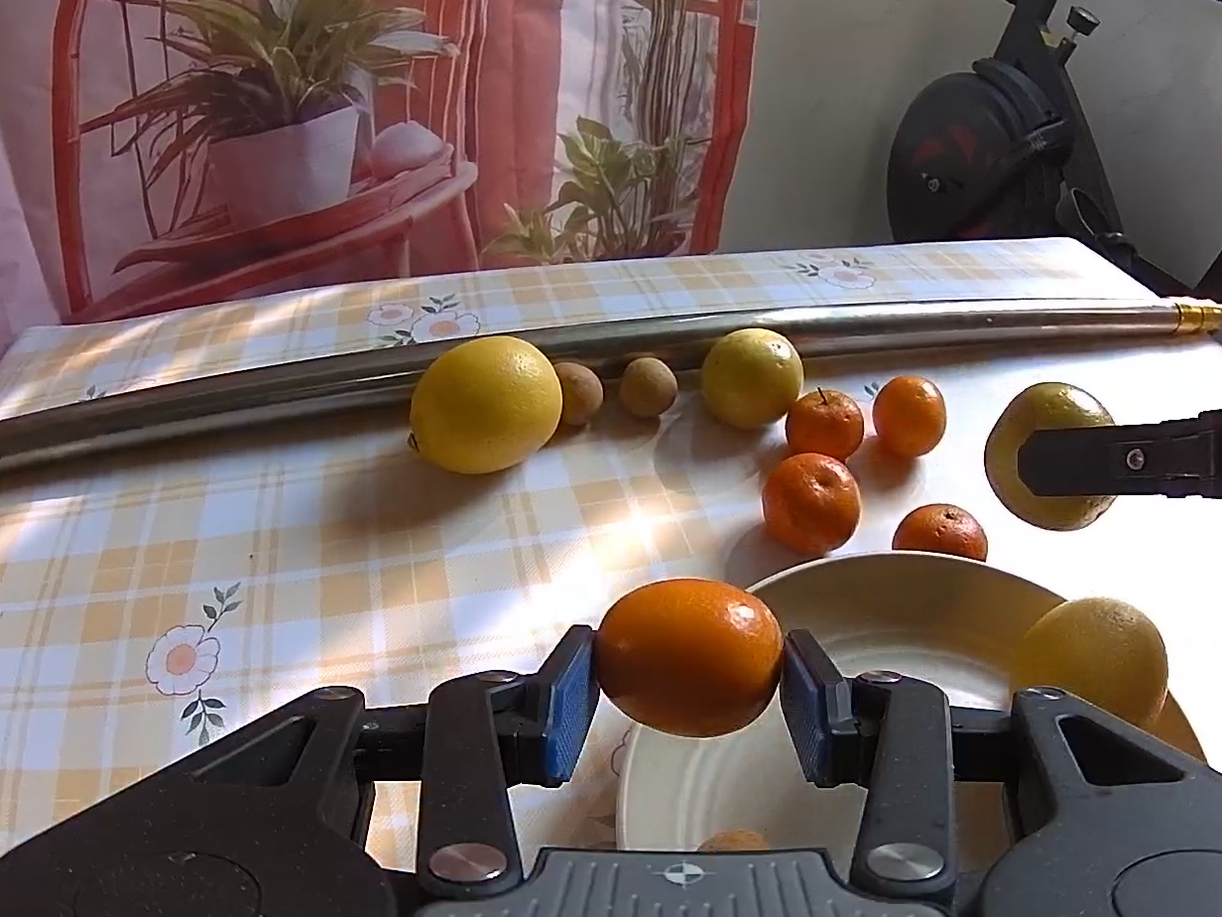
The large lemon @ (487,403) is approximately 0.06m in width.
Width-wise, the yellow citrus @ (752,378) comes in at 0.05m.
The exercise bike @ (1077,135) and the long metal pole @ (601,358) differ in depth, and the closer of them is the long metal pole.
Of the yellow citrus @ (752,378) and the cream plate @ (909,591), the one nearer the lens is the cream plate.
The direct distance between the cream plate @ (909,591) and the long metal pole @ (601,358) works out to 0.18m.
